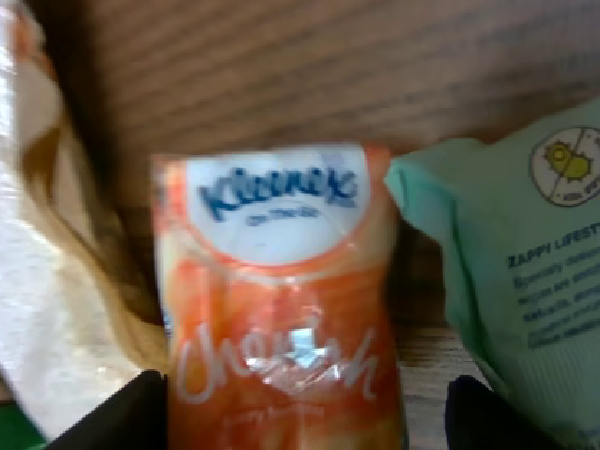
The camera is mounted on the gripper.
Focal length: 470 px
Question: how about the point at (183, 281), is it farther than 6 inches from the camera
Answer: no

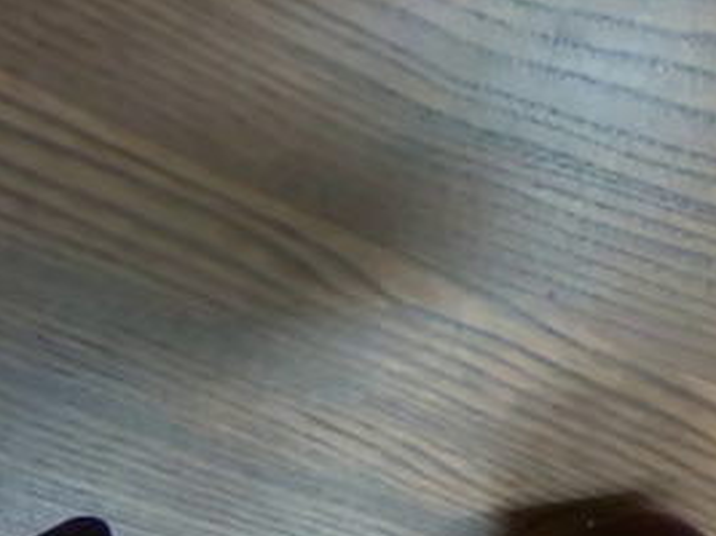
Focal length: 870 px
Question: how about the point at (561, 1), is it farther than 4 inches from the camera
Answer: yes

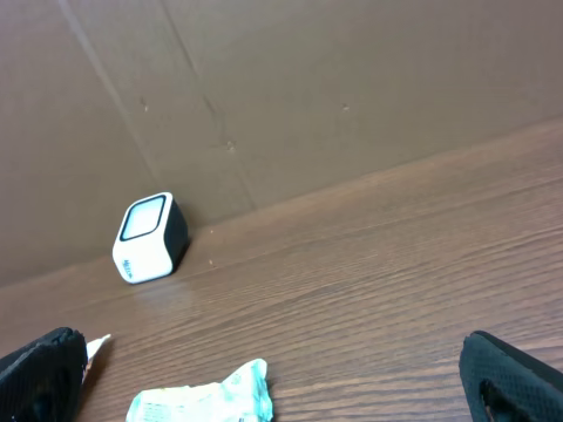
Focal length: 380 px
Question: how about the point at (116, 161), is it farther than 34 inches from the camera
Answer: no

